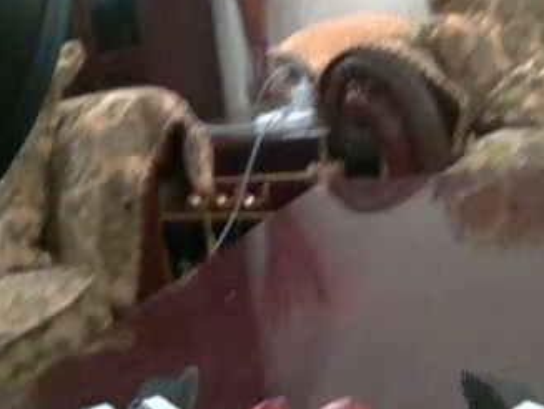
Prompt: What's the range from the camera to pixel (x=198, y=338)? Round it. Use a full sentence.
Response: Seen from the camera, pixel (x=198, y=338) lies at a depth of 46 centimetres.

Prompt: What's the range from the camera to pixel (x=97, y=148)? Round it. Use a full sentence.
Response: Seen from the camera, pixel (x=97, y=148) lies at a depth of 112 centimetres.

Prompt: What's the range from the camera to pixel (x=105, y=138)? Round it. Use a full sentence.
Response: Seen from the camera, pixel (x=105, y=138) lies at a depth of 112 centimetres.

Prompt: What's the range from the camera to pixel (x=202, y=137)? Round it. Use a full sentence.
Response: Seen from the camera, pixel (x=202, y=137) lies at a depth of 124 centimetres.

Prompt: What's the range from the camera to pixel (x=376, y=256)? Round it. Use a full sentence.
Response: Seen from the camera, pixel (x=376, y=256) lies at a depth of 57 centimetres.

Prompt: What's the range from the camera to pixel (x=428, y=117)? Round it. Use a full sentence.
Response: Seen from the camera, pixel (x=428, y=117) lies at a depth of 130 centimetres.

